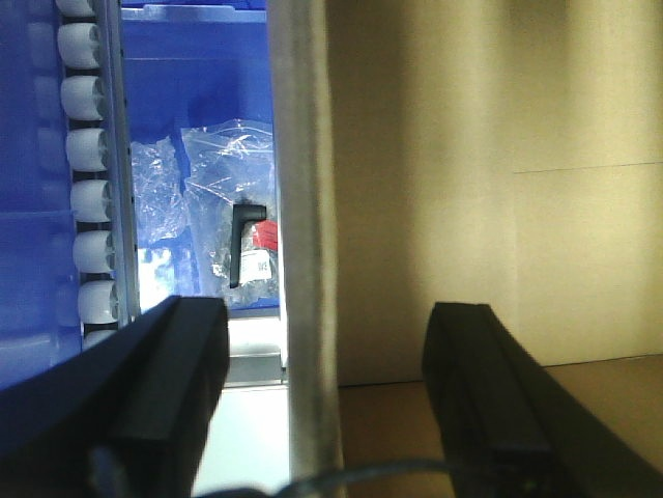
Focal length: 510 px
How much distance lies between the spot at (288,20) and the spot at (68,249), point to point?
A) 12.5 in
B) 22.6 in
A
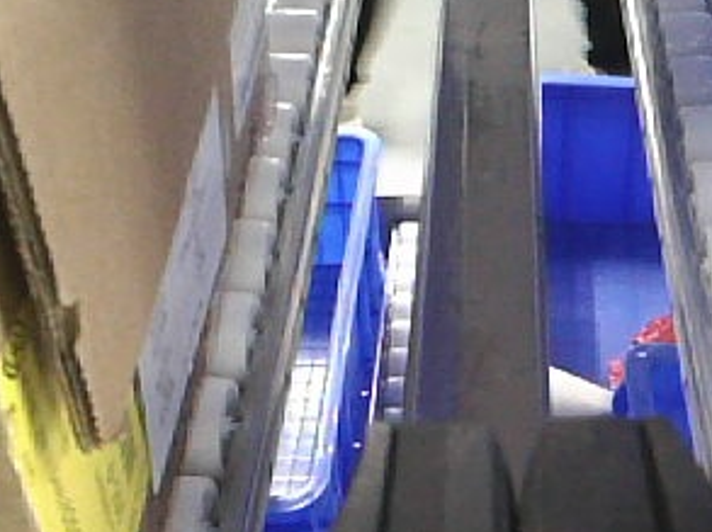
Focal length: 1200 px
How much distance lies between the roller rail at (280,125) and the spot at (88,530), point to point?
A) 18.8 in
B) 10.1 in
B
